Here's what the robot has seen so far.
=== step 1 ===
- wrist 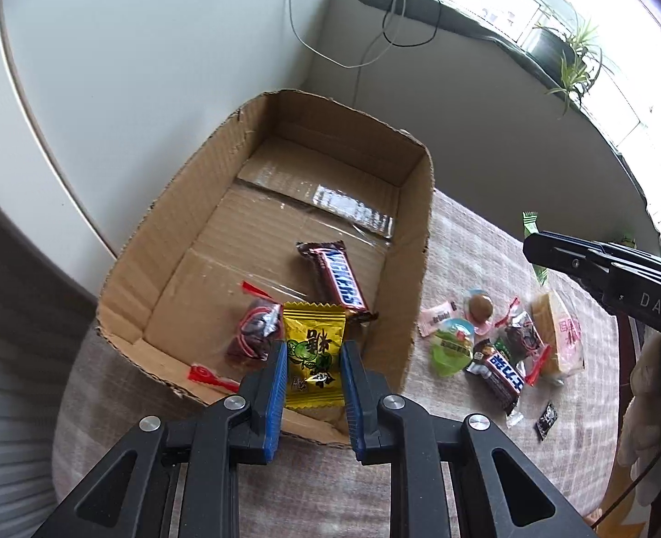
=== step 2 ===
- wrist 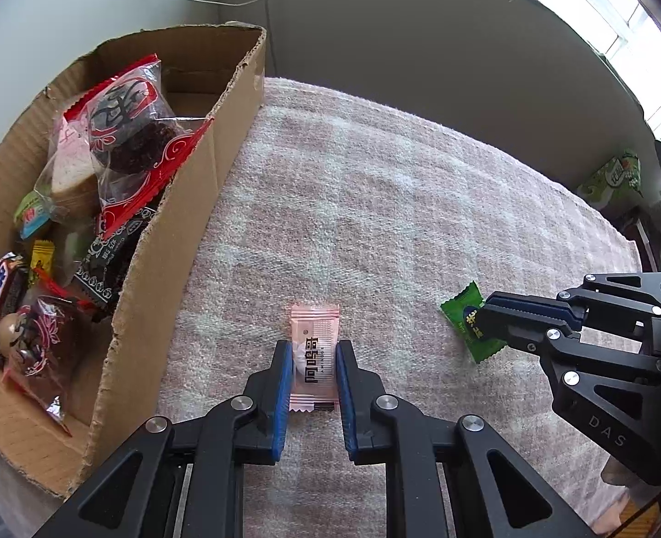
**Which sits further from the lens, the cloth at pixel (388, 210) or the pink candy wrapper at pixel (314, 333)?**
The cloth.

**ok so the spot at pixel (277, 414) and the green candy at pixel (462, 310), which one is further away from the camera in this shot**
The green candy at pixel (462, 310).

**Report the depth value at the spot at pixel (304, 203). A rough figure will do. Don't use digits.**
Six inches.

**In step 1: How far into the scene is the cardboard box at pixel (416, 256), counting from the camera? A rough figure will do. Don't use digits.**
Eight inches.

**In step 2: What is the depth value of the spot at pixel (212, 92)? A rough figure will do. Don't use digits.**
Seven inches.

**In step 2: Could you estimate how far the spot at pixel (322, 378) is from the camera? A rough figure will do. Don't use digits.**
Four inches.

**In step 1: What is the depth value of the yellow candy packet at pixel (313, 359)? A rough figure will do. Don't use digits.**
Five inches.

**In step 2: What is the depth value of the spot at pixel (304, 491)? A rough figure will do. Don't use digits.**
Four inches.

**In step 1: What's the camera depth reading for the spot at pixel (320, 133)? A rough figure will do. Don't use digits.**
Ten inches.

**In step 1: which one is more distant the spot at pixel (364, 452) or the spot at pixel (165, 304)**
The spot at pixel (165, 304).

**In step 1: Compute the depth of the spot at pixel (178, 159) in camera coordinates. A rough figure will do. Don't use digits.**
Nine inches.

